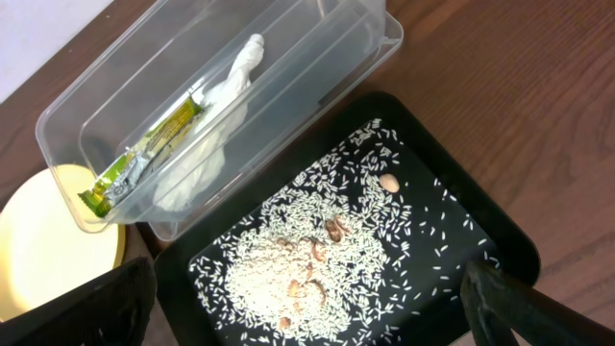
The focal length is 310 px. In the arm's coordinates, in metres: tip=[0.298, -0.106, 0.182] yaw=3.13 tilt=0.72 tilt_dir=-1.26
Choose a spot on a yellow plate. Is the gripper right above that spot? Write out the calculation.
Yellow plate: at (54, 256)
Going straight down, the gripper lands at: (363, 262)
Error right in the picture: about -0.352 m
Error up in the picture: about 0.001 m
Picture right, in the arm's axes = (cos(yaw), sin(yaw)) = (cos(3.13), sin(3.13)) = (-1.000, 0.012)
Picture up, in the arm's axes = (-sin(yaw), cos(yaw)) = (-0.012, -1.000)
Move = error right * picture right + error up * picture up = -0.352 * (-1.000, 0.012) + 0.001 * (-0.012, -1.000) = (0.352, -0.005) m
Target = tip + move = (0.298, -0.106) + (0.352, -0.005) = (0.650, -0.111) m
Length of the move = sqrt(0.352^2 + (-0.005)^2) = 0.352 m
Lined up (within 0.02 m)? 0.352 >= 0.02, so no
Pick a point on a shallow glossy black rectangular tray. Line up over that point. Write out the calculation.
Shallow glossy black rectangular tray: at (434, 328)
Going straight down, the gripper lands at: (363, 262)
Error right in the picture: about 0.054 m
Error up in the picture: about -0.049 m
Picture right, in the arm's axes = (cos(yaw), sin(yaw)) = (cos(3.13), sin(3.13)) = (-1.000, 0.012)
Picture up, in the arm's axes = (-sin(yaw), cos(yaw)) = (-0.012, -1.000)
Move = error right * picture right + error up * picture up = 0.054 * (-1.000, 0.012) + (-0.049) * (-0.012, -1.000) = (-0.053, 0.050) m
Target = tip + move = (0.298, -0.106) + (-0.053, 0.050) = (0.245, -0.056) m
Length of the move = sqrt((-0.053)^2 + 0.050^2) = 0.073 m
Lined up before moving (within 0.02 m)? 0.073 >= 0.02, so no
